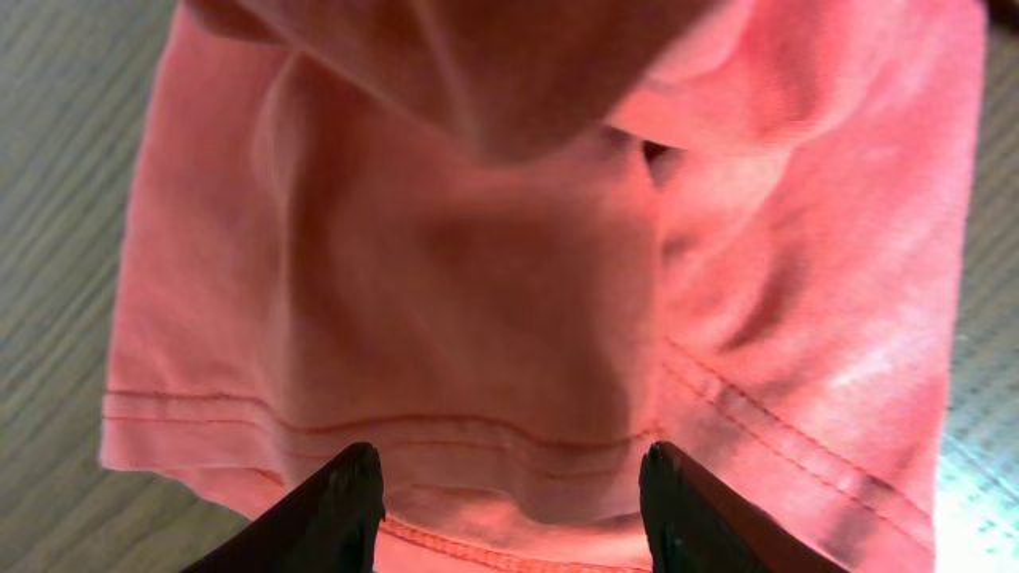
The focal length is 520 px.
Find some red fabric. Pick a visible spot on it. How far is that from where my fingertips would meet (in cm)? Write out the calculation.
Where the fingertips would meet: at (508, 470), depth ≈ 9.5 cm
Red fabric: at (425, 279), depth ≈ 11.6 cm
Forward = object depth − fingertip depth = 11.6 − 9.5 = 2.1 cm
Right of the fingertips ≈ -1.9 cm
Down from the fingertips ≈ -3.5 cm
Straight-line distance = √(forward² + right² + down²) = √(2.1² + (-1.9)² + (-3.5)²) = 4.5 cm
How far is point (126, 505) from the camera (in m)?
0.146
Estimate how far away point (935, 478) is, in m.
0.110
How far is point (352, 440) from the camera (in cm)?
12.2
